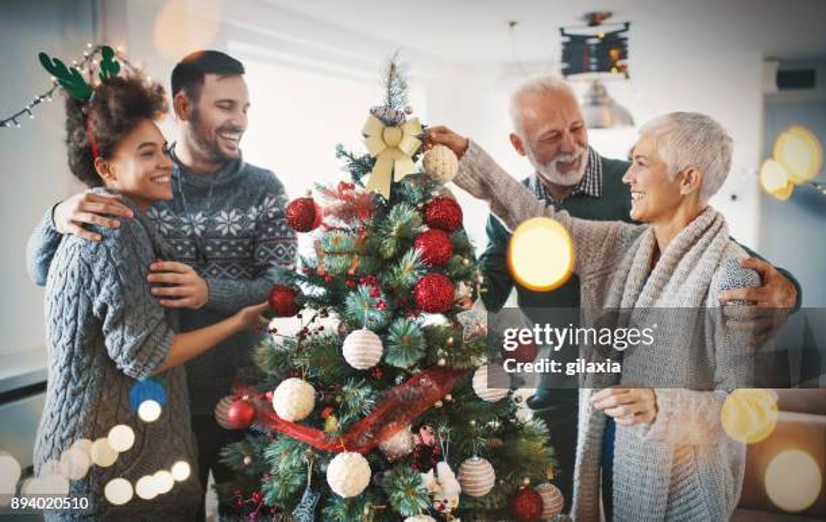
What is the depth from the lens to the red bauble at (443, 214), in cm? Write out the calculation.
Opposite edges: (423, 213), (463, 213)
Actual size across the line of sight ≈ 8.5 cm
Size in the image = 463 - 423 = 40 px
Focal length ≈ 660 px
Distance = focal length · actual size / size in the image = 660 · 8.5 / 40 = 140.2 cm
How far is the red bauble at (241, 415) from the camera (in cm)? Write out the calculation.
Opposite edges: (240, 398), (240, 428)
Actual size across the line of sight ≈ 7.0 cm
Size in the image = 428 - 398 = 30 px
Distance = focal length · actual size / size in the image = 660 · 7.0 / 30 = 154.0 cm
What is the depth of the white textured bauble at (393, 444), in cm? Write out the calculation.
Opposite edges: (380, 449), (412, 433)
Actual size across the line of sight ≈ 7.8 cm
Size in the image = √((412 - 380)² + (449 - 433)²) = 36 px
Distance = focal length · actual size / size in the image = 660 · 7.8 / 36 = 143.0 cm
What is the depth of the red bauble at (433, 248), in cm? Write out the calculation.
Opposite edges: (413, 247), (453, 247)
Actual size across the line of sight ≈ 8.4 cm
Size in the image = 453 - 413 = 40 px
Distance = focal length · actual size / size in the image = 660 · 8.4 / 40 = 138.6 cm
